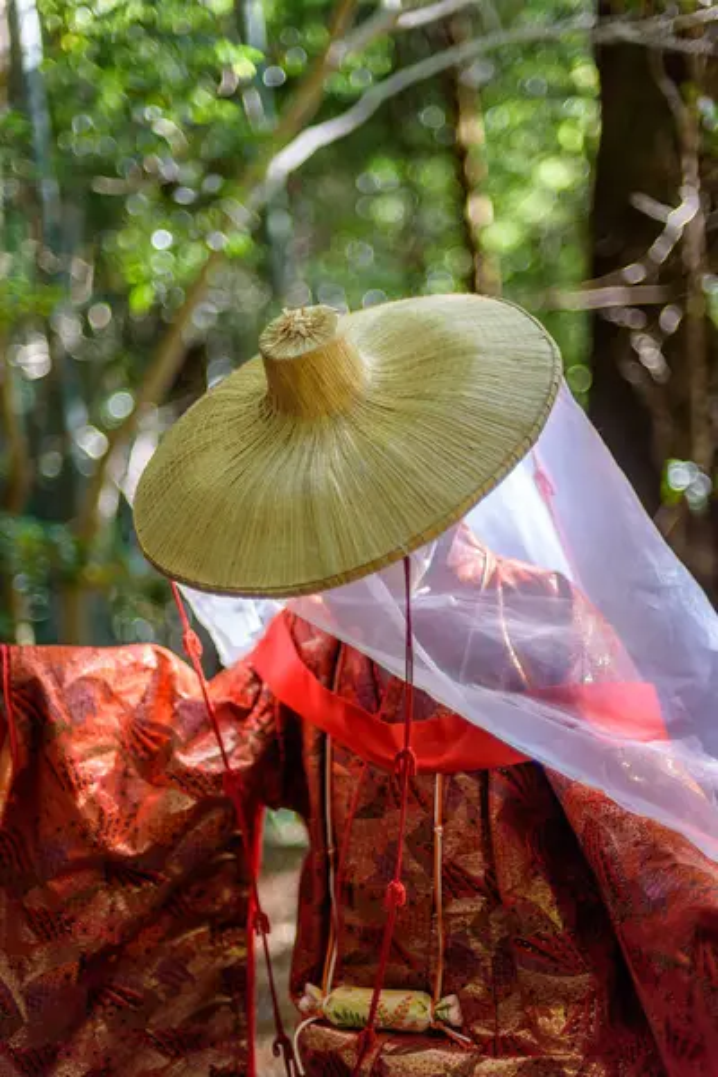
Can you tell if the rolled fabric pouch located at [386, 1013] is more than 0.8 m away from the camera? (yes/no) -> yes
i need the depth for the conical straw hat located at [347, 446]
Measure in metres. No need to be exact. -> 1.6
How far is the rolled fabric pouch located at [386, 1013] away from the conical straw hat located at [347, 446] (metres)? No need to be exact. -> 0.6
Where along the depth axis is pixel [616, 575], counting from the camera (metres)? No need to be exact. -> 1.9
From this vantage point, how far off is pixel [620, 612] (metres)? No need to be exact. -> 1.9
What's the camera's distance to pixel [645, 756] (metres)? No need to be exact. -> 1.8
